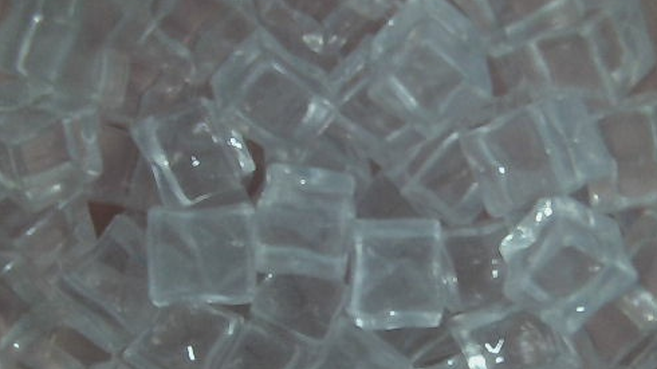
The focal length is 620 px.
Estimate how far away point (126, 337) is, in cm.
15.1
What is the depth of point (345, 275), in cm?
15.7
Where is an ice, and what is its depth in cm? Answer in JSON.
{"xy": [201, 246], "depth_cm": 15.2}
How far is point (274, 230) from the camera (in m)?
0.154
